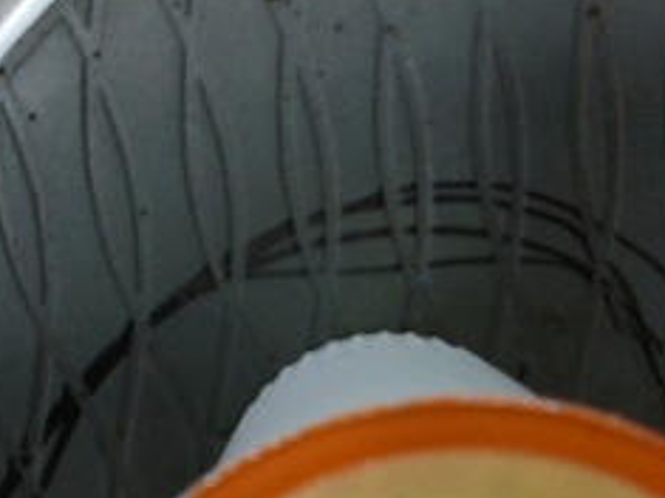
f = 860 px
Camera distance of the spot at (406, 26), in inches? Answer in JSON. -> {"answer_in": 3.4}
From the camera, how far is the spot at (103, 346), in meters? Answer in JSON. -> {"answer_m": 0.093}
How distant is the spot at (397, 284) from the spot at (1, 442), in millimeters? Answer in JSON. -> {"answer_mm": 47}
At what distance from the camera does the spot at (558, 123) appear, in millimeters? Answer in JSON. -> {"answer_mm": 90}
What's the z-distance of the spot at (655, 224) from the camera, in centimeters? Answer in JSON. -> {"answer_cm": 9.2}
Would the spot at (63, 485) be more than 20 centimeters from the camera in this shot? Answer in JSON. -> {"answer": false}
